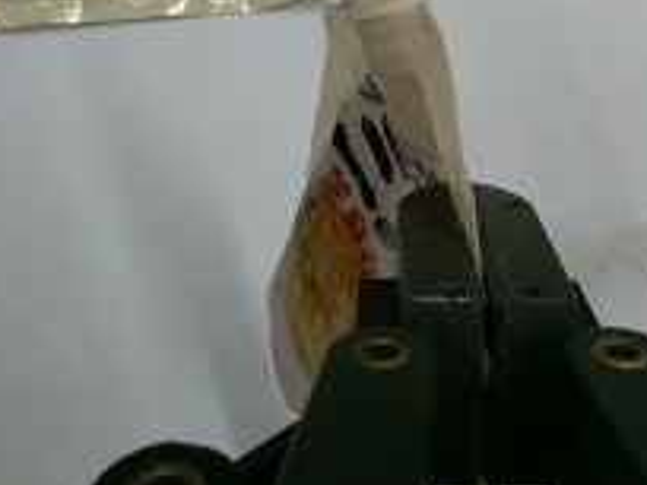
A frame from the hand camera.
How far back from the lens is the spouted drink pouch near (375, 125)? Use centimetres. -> about 11.5 cm
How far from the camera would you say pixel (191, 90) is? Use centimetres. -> about 35.6 cm
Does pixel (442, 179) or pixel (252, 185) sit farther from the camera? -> pixel (252, 185)
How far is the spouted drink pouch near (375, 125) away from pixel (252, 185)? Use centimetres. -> about 23.8 cm
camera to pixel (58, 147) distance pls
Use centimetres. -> about 34.3 cm
